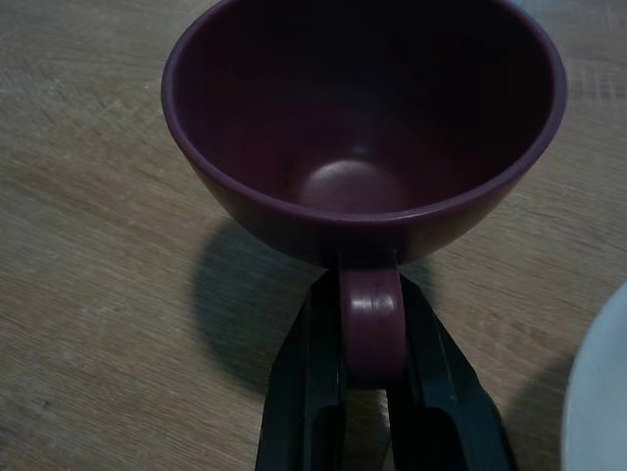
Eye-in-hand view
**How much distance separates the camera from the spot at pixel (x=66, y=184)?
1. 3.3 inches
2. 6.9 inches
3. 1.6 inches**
2

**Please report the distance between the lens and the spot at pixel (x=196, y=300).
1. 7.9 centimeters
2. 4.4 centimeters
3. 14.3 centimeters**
3

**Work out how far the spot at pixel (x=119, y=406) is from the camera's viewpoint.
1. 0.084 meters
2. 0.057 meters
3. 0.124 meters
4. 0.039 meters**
3

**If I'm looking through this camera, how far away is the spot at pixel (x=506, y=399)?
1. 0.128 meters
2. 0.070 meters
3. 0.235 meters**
1

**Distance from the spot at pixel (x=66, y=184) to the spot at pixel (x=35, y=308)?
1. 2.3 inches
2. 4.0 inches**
1

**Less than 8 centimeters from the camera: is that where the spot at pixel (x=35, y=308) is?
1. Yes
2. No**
2

